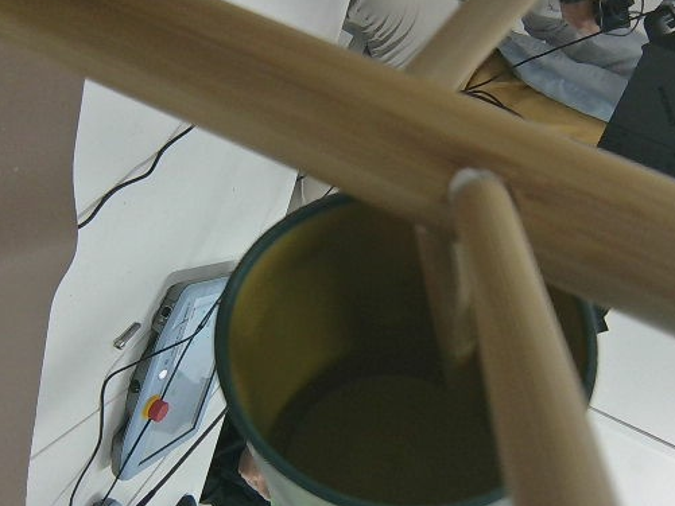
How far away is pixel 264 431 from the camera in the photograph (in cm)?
16.1

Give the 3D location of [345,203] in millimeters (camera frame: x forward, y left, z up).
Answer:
(142, -2, 11)

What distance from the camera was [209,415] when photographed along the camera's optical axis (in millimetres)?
1179

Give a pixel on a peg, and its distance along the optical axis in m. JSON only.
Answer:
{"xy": [536, 423], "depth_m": 0.063}

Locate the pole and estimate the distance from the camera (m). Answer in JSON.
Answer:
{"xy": [334, 112], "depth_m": 0.107}

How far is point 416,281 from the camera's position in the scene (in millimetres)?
162

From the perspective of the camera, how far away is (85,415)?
0.76 metres

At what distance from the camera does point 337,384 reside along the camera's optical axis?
188 millimetres

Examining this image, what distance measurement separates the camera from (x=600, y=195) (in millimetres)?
97

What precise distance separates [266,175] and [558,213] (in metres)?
0.90

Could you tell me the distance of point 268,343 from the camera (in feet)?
0.50

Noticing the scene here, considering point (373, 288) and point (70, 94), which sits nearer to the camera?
point (373, 288)

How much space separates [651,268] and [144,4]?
0.10m

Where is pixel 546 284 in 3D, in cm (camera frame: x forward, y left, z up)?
(12.9, -4.4, -0.7)

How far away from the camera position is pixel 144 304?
2.576 ft

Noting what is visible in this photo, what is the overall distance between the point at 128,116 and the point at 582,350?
55.8 cm

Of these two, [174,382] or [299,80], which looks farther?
[174,382]

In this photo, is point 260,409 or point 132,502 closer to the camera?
point 260,409

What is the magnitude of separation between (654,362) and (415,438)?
233.2cm
